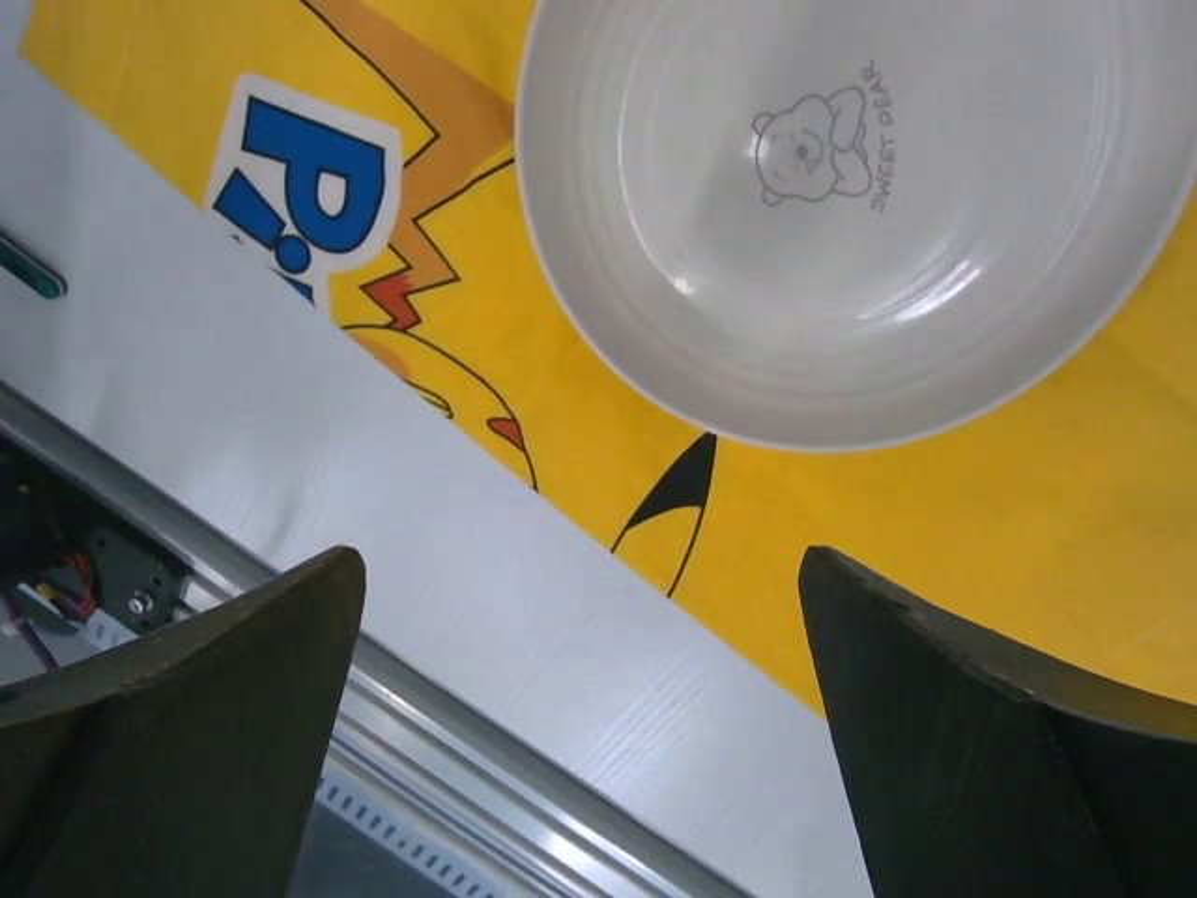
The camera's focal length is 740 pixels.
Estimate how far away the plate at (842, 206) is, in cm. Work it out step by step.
True span: about 19.4 cm
Edges: (530, 226), (1173, 226)
Span in pixels = 1173 - 530 = 643 px
Distance = focal length * true span / span in pixels = 740 * 19.4 / 643 = 22.3 cm
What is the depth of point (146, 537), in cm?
42.2
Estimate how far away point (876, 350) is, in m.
0.260
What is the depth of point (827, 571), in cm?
13.4
